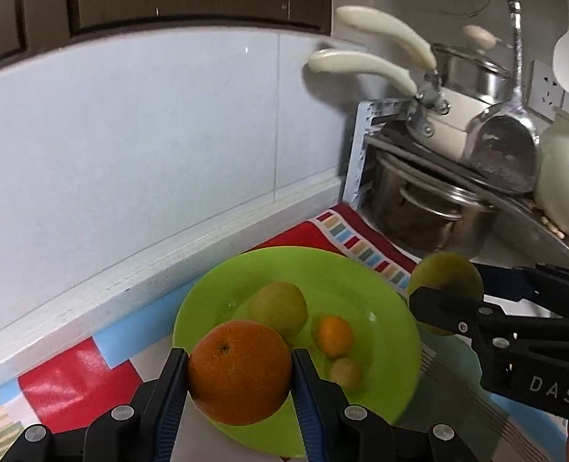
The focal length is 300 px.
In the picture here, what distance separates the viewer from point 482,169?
295mm

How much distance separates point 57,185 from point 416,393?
0.333 m

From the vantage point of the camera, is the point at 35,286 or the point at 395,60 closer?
the point at 35,286

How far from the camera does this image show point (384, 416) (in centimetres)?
18.8

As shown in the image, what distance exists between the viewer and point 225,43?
22.0 centimetres

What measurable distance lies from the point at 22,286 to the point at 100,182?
0.106 metres

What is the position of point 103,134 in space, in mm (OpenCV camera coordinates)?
(-125, -75, 181)

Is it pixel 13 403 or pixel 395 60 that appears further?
pixel 395 60

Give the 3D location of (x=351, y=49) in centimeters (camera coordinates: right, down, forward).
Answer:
(9.5, -24.3, 34.3)

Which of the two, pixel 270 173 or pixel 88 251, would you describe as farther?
pixel 270 173

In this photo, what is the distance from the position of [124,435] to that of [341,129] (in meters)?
0.419

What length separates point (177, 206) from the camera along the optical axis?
264 mm

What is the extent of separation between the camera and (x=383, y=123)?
1.302 ft

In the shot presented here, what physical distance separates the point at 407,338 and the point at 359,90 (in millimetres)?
330

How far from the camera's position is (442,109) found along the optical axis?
30.8cm

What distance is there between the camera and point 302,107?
32.9 cm

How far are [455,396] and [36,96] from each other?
404 millimetres

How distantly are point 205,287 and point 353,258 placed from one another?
0.181 meters

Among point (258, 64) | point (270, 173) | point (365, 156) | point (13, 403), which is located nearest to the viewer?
point (13, 403)

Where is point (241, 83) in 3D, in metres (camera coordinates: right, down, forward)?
(-0.034, -0.137, 0.253)

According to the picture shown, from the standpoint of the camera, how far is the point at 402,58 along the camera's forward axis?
0.354 m

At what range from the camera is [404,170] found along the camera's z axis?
13.24 inches

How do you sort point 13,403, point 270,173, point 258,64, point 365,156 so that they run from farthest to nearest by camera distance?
point 365,156 → point 270,173 → point 258,64 → point 13,403
